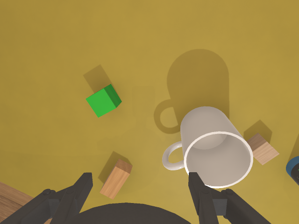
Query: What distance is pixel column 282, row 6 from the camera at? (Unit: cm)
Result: 25.2 centimeters
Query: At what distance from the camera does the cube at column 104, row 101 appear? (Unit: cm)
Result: 28.9 centimeters
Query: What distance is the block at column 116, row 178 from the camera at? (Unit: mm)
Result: 353 millimeters
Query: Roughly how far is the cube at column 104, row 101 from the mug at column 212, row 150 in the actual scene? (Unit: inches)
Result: 8.1 inches
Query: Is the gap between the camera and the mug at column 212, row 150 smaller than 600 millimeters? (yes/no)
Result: Yes
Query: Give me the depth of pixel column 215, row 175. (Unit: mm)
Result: 268 millimeters
